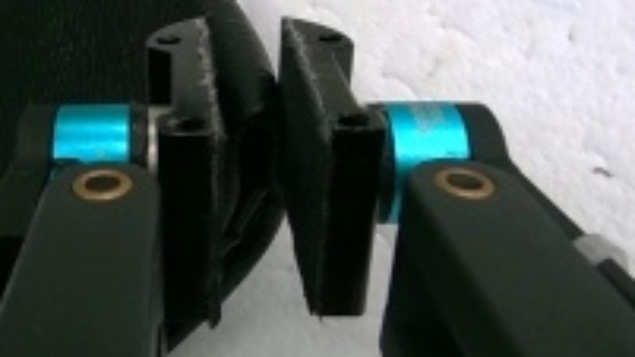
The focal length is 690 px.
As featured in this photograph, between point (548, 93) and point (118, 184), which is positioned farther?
point (548, 93)

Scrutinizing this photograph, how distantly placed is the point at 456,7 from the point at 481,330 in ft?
0.42

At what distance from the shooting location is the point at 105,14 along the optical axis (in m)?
0.15

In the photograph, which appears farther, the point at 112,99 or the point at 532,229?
the point at 112,99

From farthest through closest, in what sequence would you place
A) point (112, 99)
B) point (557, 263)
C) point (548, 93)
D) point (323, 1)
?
1. point (323, 1)
2. point (548, 93)
3. point (112, 99)
4. point (557, 263)

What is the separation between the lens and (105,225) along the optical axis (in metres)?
0.07

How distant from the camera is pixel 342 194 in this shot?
0.09m

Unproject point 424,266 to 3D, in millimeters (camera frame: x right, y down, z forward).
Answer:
(10, 9, 74)

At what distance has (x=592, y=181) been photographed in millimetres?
151

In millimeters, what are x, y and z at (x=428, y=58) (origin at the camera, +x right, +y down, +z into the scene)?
(26, -29, 170)

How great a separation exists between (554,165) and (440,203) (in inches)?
3.41

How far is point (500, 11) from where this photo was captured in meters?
0.17

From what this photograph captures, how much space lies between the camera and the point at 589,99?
0.521ft

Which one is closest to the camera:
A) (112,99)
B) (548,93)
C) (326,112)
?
(326,112)

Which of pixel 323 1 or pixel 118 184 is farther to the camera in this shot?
pixel 323 1

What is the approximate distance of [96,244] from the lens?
6.2 centimetres

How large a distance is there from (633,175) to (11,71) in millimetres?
139

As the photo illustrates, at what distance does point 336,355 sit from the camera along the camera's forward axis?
141mm

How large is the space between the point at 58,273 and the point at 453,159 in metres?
0.05

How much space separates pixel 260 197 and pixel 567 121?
0.08 metres

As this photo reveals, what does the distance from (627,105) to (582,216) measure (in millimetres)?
28

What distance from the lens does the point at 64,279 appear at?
2.27 inches

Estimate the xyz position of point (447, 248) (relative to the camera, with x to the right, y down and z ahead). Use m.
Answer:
(0.012, 0.006, 0.069)
